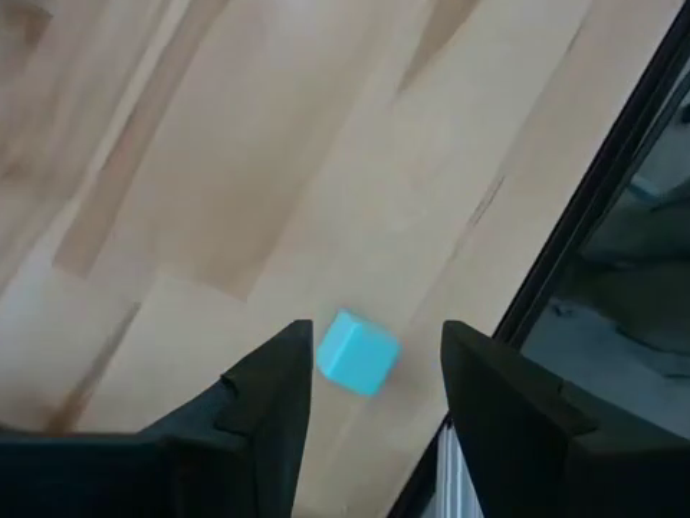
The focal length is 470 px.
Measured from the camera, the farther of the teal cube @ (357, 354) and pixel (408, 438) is pixel (408, 438).
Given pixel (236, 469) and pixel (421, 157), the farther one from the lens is pixel (421, 157).
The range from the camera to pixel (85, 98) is 8 inches.
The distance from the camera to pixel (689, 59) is 12 inches.
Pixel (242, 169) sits 9 inches from the camera.
